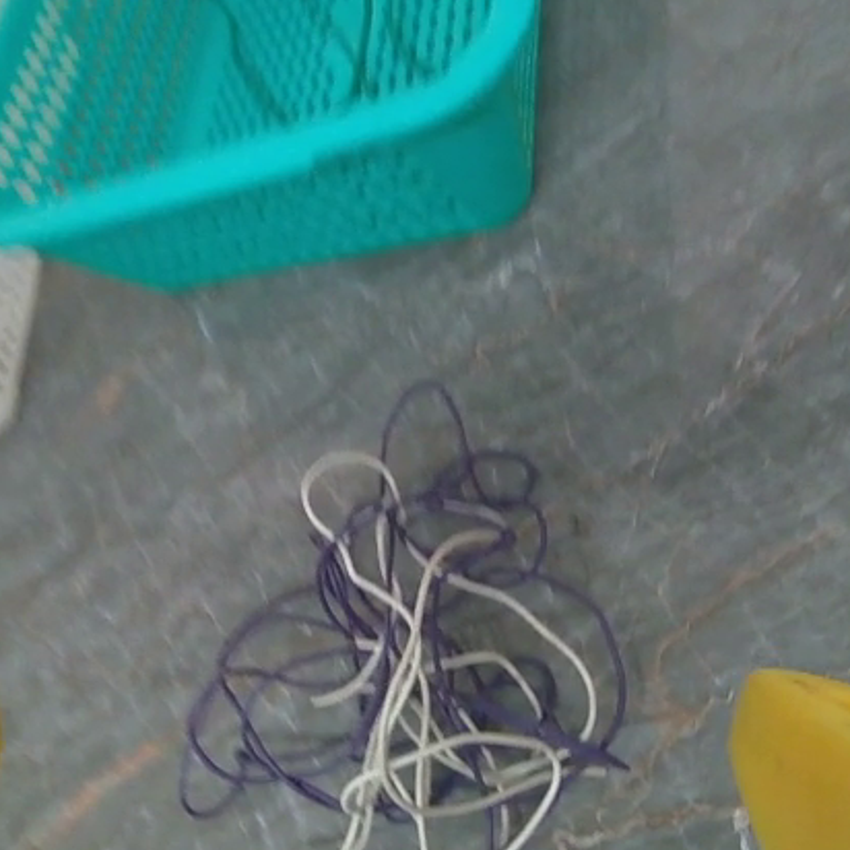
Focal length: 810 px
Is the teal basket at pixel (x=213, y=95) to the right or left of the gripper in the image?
left

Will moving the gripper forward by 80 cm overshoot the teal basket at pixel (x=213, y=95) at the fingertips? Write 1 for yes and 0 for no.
1

